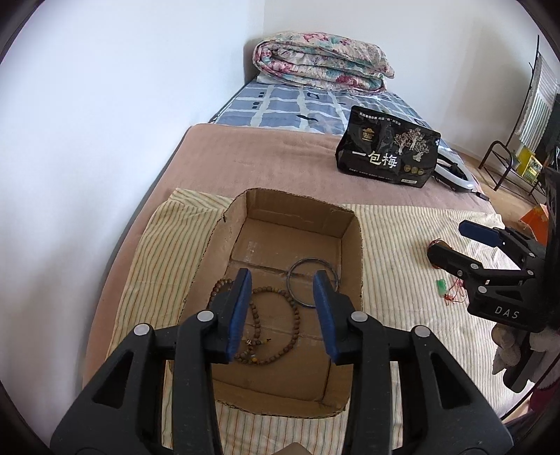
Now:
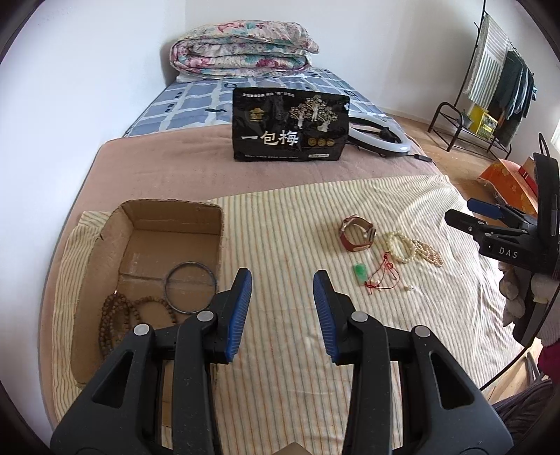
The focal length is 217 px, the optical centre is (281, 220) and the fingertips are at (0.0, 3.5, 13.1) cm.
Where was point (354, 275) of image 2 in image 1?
[438, 288]
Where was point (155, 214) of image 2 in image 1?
[280, 207]
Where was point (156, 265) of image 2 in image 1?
[277, 256]
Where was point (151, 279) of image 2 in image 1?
[271, 270]
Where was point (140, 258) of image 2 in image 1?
[257, 247]
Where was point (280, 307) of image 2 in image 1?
[388, 307]
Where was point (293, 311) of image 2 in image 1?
[397, 311]
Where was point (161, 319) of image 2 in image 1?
[280, 310]
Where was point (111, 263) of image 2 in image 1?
[226, 247]
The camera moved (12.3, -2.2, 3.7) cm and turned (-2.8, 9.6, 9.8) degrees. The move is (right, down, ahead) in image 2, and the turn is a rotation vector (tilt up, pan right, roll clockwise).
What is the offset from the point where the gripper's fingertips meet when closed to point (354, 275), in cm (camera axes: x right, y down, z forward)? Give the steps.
Match in image 1: (438, 288)
Lens distortion: too large to triangulate
Depth: about 28.9 cm
Right of the camera: about 10.5 cm
Down from the camera: about 7.8 cm
Offset = (right, down, depth) - fingertips = (10.5, 7.8, 28.9) - (0.0, 3.5, 13.1) = (10.5, 4.3, 15.8) cm
Would the fingertips close on that exact spot? no
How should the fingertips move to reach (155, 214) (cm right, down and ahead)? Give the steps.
Match in image 1: (280, 207)
Lens distortion: too large to triangulate
Depth: about 27.1 cm
Right of the camera: about -17.9 cm
Down from the camera: about -0.9 cm
Offset = (right, down, depth) - fingertips = (-17.9, -0.9, 27.1) - (0.0, 3.5, 13.1) = (-17.9, -4.4, 14.0) cm
Would the fingertips close on that exact spot? no
